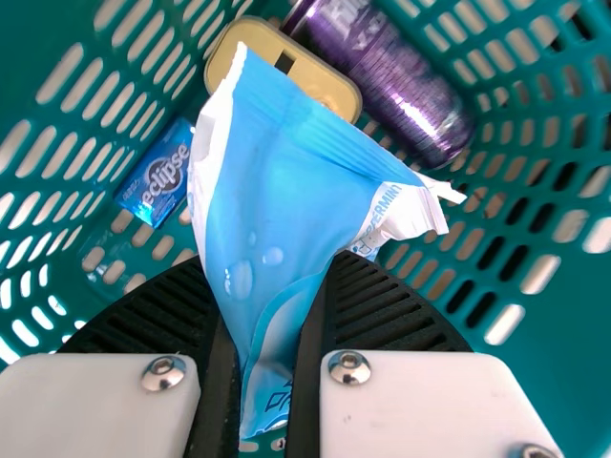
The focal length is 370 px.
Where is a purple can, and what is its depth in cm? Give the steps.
Pixel: (401, 86)
Endpoints: (362, 94), (410, 45)
Size in pixels = √((410 - 362)² + (94 - 45)²) = 69 px
Actual size ≈ 4.5 cm
Distance = focal length · actual size / size in pixels = 370 · 4.5 / 69 = 24.1 cm
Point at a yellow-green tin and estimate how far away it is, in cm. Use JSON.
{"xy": [287, 62], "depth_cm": 24.0}
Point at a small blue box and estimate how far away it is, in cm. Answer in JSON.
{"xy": [158, 176], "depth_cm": 26.1}
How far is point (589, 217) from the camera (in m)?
0.198
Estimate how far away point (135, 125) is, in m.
0.219
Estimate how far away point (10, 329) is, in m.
0.211
